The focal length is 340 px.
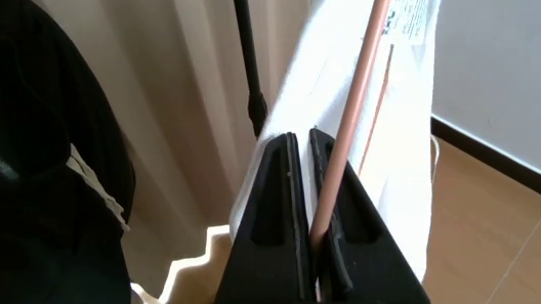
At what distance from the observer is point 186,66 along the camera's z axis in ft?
2.53

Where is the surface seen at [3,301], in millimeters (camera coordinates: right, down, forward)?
(-246, 138, 303)

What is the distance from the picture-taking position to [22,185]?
30.1 cm

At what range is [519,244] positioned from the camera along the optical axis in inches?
47.38

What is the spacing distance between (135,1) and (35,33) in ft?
0.78

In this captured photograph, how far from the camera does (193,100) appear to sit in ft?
2.79

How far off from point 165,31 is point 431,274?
3.765ft

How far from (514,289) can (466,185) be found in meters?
0.45

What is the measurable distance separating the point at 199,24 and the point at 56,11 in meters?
0.27

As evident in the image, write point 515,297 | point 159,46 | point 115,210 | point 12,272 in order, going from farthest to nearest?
point 515,297 → point 159,46 → point 115,210 → point 12,272

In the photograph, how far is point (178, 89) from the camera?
2.630 feet

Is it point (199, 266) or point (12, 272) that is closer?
point (12, 272)

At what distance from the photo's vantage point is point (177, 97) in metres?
0.81

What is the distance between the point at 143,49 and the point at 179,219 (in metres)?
0.61

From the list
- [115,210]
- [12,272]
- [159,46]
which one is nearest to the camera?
[12,272]

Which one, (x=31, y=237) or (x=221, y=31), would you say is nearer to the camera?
(x=31, y=237)

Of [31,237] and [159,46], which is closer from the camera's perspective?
[31,237]

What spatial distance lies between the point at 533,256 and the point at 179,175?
1278mm

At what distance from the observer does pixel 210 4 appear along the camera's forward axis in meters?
0.70

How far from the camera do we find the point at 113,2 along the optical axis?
0.59m

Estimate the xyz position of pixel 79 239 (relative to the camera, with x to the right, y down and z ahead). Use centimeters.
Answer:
(-24.6, 11.3, 42.5)

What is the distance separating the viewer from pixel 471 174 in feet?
4.72

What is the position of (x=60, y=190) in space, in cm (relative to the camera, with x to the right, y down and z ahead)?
(-23.2, 4.3, 36.6)
